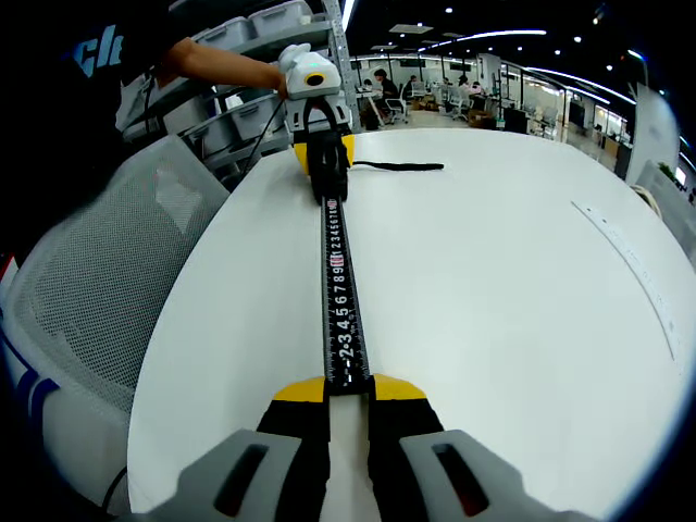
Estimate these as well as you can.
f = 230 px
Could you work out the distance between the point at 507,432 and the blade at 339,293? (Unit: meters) 0.146 m
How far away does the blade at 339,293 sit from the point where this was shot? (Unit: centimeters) 16.2 cm
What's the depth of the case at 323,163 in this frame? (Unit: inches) 9.6 in
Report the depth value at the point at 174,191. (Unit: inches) 11.2 in
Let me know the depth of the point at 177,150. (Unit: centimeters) 29.0 cm
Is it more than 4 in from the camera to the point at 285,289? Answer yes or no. yes
